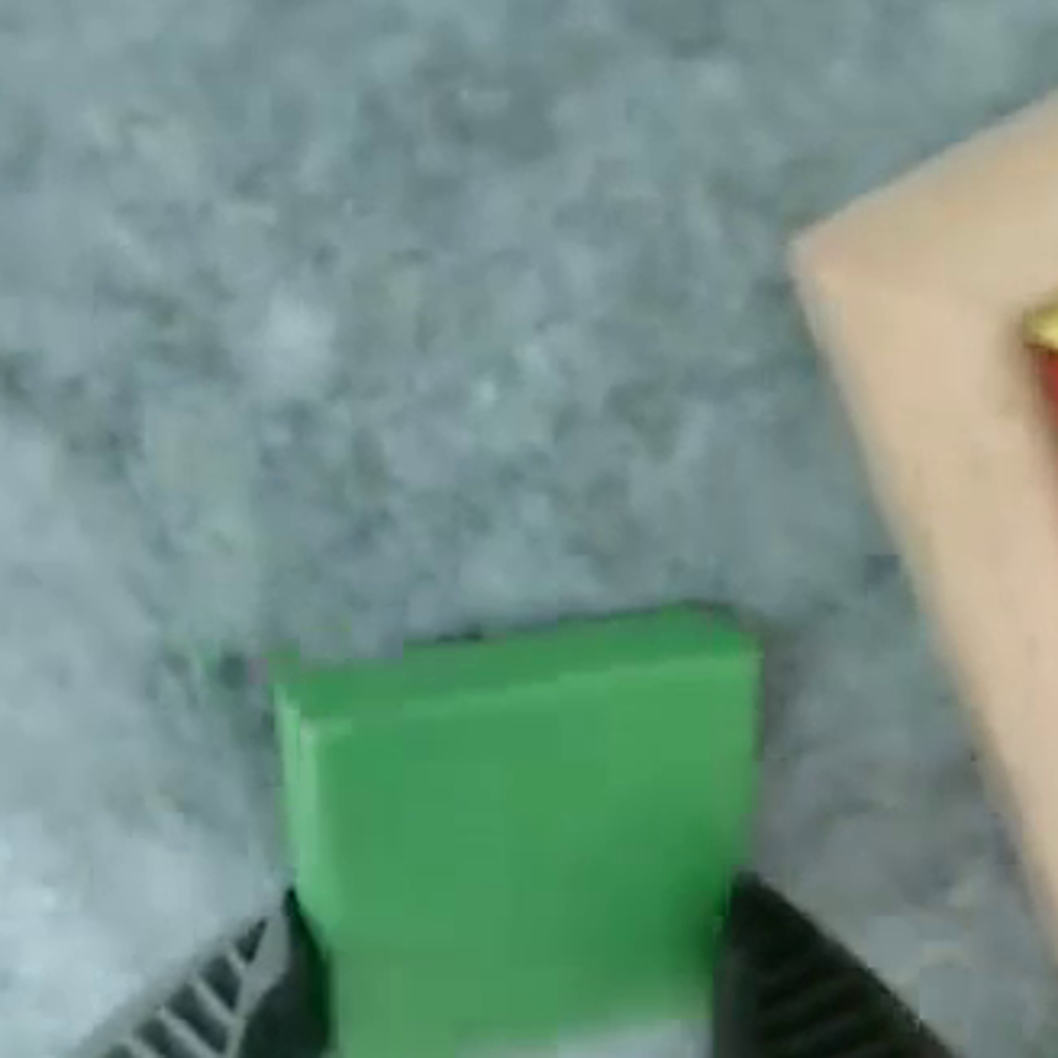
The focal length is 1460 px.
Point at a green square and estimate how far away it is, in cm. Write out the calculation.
Position in the image: (517, 811)
Opposite edges: (299, 883), (745, 815)
Apparent size = √((745 - 299)² + (883 - 815)²) = 451 px
Actual size ≈ 3.3 cm
Distance from the camera = focal length × actual size / apparent size = 1460 × 3.3 / 451 = 10.7 cm
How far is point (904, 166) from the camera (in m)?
0.089
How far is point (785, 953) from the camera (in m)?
0.107
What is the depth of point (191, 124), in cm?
8.6
